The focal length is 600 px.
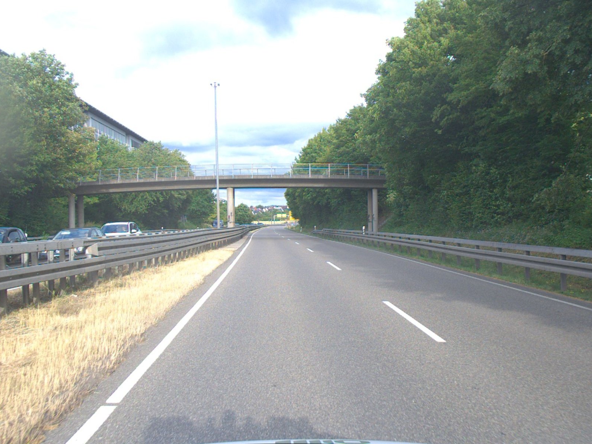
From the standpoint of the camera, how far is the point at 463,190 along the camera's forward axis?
32623mm

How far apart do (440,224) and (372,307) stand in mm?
29229

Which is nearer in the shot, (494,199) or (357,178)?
(494,199)

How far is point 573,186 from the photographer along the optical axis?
20.3 metres

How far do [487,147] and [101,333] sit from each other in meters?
24.6

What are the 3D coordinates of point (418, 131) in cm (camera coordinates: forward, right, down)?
(3475, 710, -501)

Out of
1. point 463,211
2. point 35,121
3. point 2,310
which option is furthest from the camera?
point 35,121

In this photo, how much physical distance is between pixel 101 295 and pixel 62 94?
3938 cm

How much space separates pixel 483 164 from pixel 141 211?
184 feet

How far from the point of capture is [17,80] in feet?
160

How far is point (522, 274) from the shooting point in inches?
700

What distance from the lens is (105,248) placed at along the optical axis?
15.0 metres

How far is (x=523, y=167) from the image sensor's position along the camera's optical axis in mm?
25928

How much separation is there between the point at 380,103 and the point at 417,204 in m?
9.95

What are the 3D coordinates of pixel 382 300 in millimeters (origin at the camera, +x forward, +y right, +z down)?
(11845, 1701, 1485)

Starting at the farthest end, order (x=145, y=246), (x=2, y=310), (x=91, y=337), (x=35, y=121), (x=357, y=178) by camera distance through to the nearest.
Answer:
(x=357, y=178)
(x=35, y=121)
(x=145, y=246)
(x=2, y=310)
(x=91, y=337)

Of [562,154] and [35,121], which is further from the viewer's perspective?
[35,121]

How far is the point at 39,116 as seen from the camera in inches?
1799

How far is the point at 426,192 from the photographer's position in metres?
44.3

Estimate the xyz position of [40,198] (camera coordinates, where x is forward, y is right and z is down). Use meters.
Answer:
(49.26, -21.17, -1.83)

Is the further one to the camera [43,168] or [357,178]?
[357,178]

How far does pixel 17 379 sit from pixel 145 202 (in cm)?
7425

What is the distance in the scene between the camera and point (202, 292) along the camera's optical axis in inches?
518
